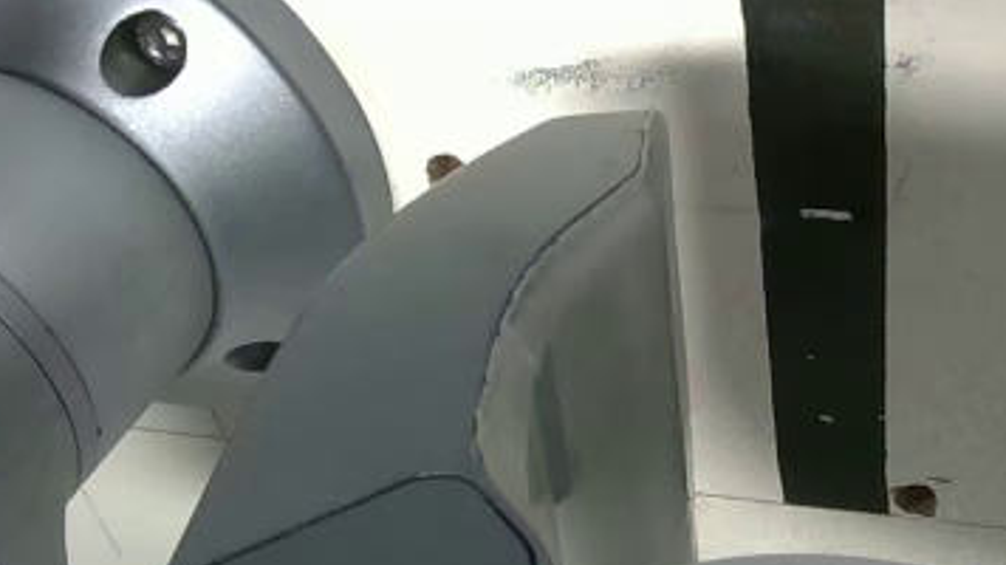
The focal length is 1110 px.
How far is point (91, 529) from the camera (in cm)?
28.2
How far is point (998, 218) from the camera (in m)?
0.167
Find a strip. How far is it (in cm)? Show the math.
Pixel: (820, 86)
Opposite edges: (748, 76), (883, 74)
Apparent size = sqrt((883 - 748)^2 + (76 - 74)^2) = 135 px
Physical size: about 1.9 cm
Depth = focal length * physical size / apparent size = 1110 * 1.9 / 135 = 15.6 cm
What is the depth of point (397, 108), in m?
0.180
